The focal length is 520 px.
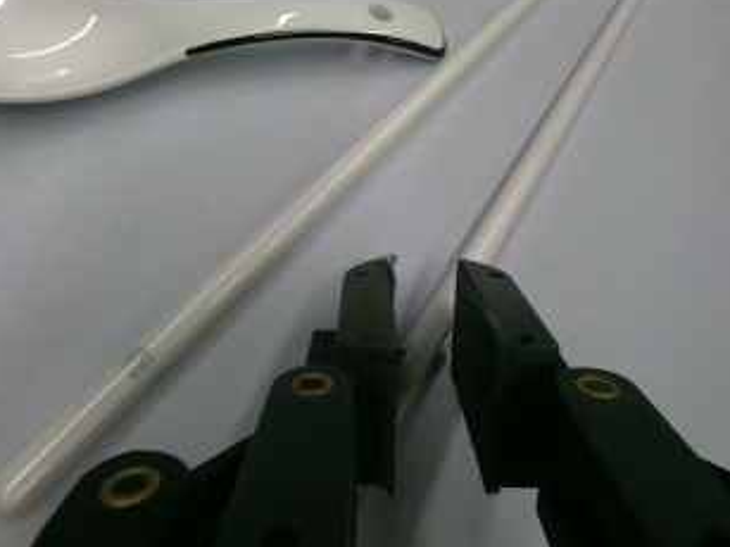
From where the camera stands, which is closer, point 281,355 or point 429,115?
point 281,355

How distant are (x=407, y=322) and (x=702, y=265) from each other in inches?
3.33

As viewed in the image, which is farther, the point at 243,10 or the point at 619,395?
the point at 243,10

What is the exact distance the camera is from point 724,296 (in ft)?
0.418

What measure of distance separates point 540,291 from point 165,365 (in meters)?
0.088

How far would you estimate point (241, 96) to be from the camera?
13.9 centimetres

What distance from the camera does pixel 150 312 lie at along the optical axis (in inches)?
4.55

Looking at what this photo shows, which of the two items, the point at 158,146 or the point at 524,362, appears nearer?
the point at 524,362

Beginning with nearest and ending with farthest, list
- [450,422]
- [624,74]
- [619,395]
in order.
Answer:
[619,395]
[450,422]
[624,74]

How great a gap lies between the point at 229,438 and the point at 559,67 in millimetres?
136

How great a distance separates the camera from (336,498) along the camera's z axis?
0.168 ft

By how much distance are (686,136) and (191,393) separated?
0.488 ft

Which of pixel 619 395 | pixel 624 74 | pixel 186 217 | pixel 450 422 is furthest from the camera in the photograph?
pixel 624 74

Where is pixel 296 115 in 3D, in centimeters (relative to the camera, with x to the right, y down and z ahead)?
(-1.8, -4.2, 13.8)

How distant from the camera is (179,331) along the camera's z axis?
0.114 m

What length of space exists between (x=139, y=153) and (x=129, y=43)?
0.093ft

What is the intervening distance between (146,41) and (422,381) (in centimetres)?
10.9

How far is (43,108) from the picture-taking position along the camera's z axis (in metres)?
0.133

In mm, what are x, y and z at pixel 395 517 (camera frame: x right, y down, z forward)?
(6, 48, 102)

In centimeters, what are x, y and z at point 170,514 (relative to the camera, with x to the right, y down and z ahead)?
(-2.0, 2.5, 5.3)

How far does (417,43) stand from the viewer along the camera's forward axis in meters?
0.143

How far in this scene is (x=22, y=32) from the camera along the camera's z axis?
0.409ft

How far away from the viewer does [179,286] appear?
0.118m
